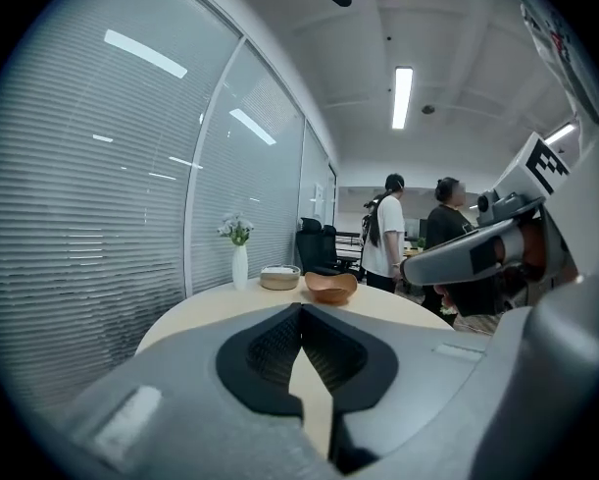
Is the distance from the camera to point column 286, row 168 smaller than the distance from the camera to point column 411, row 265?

No.

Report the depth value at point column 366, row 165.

I'd estimate 123.1 inches.

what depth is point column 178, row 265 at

It's about 21.3 inches away.

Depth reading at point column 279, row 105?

Somewhere near 39.8 inches.

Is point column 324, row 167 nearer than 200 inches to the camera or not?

Yes.

